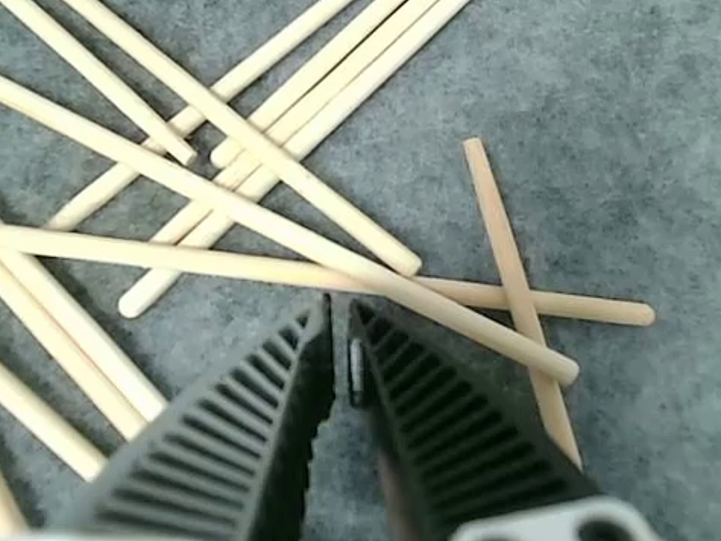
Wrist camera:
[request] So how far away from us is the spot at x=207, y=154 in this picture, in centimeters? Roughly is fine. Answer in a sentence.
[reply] The spot at x=207, y=154 is at a depth of 16 cm.
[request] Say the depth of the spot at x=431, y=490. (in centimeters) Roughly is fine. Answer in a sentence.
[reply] The distance from the camera to the spot at x=431, y=490 is 9 cm.
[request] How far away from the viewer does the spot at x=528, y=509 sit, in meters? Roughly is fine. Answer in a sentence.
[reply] The spot at x=528, y=509 has a depth from the camera of 0.08 m.
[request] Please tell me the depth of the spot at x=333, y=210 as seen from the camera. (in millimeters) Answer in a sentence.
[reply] The spot at x=333, y=210 lies at roughly 159 mm from the camera.
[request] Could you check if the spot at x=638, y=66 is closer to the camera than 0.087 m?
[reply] No.
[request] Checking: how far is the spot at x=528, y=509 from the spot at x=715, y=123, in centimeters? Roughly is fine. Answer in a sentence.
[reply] A straight line from the spot at x=528, y=509 to the spot at x=715, y=123 would be 14 cm long.
